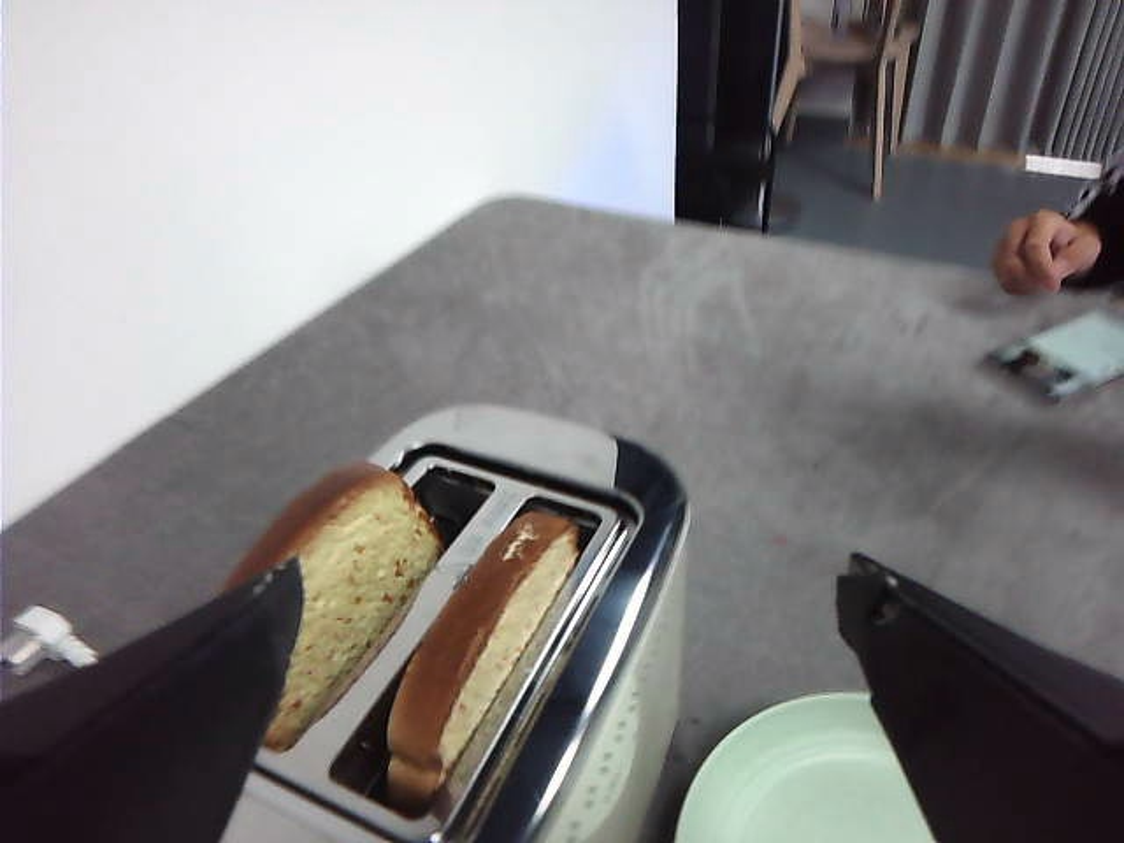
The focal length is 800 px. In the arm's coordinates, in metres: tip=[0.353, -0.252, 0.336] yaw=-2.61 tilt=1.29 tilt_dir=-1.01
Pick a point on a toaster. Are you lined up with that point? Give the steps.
Toaster: at (640, 564)
Going straight down, the gripper lands: below the image
Error right in the image ~ 0.014 m
Error up in the image ~ 0.134 m
Image right, in the arm's axes = (cos(yaw), sin(yaw)) = (cos(-2.61), sin(-2.61)) = (-0.862, -0.507)
Image up, in the arm's axes = (-sin(yaw), cos(yaw)) = (0.507, -0.862)
Move = error right * image right + error up * image up = 0.014 * (-0.862, -0.507) + 0.134 * (0.507, -0.862) = (0.056, -0.123) m
New position = tip + move = (0.353, -0.252) + (0.056, -0.123) = (0.409, -0.375) m
Length of the move = sqrt(0.056**2 + (-0.123)**2) = 0.135 m
Lined up (within 0.02 m)? 0.135 >= 0.02, so no
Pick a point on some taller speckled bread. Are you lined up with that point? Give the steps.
Taller speckled bread: at (359, 589)
Going straight down, the gripper lands: below the image
Error right in the image ~ -0.097 m
Error up in the image ~ 0.122 m
Image right, in the arm's axes = (cos(yaw), sin(yaw)) = (cos(-2.61), sin(-2.61)) = (-0.862, -0.507)
Image up, in the arm's axes = (-sin(yaw), cos(yaw)) = (0.507, -0.862)
Move = error right * image right + error up * image up = -0.097 * (-0.862, -0.507) + 0.122 * (0.507, -0.862) = (0.145, -0.056) m
New position = tip + move = (0.353, -0.252) + (0.145, -0.056) = (0.498, -0.308) m
Length of the move = sqrt(0.145**2 + (-0.056)**2) = 0.155 m
Lined up (within 0.02 m)? 0.155 >= 0.02, so no
